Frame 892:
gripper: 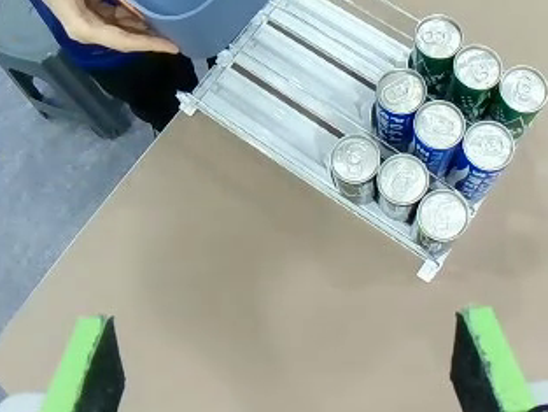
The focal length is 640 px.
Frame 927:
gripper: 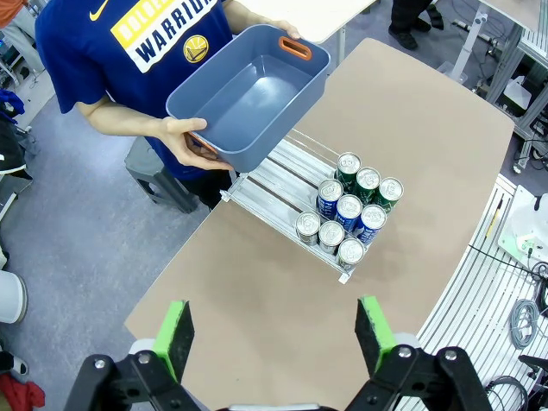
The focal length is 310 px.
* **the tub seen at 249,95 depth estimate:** 24.6 in
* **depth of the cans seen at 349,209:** 24.0 in
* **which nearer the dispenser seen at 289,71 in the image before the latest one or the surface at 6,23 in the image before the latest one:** the dispenser seen at 289,71 in the image before the latest one
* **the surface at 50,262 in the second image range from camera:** 70.2 in
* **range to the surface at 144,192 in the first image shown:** 31.0 in
